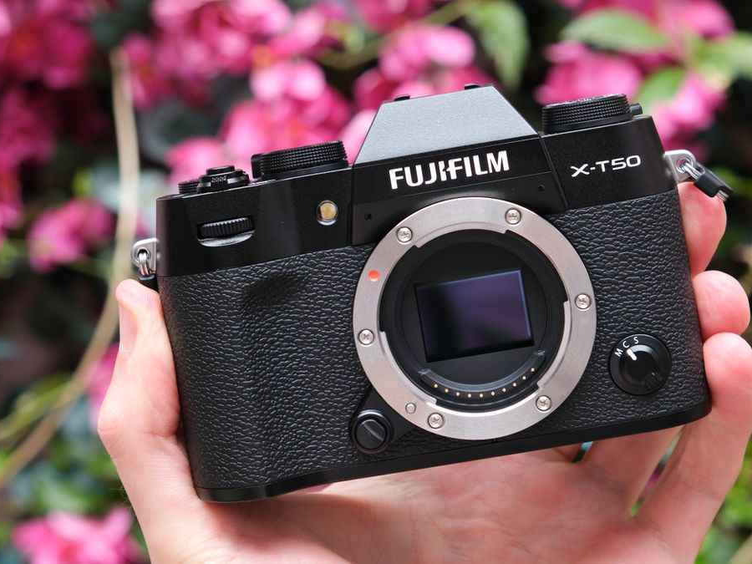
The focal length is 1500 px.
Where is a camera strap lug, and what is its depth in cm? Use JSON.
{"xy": [696, 174], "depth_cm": 36.1}
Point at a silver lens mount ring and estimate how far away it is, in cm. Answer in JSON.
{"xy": [551, 377], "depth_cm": 35.4}
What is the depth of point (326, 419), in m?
0.351
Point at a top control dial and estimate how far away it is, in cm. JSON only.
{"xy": [588, 113], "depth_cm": 35.0}
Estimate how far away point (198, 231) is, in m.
0.344
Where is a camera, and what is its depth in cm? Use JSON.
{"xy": [429, 293], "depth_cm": 35.4}
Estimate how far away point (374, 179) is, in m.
0.346
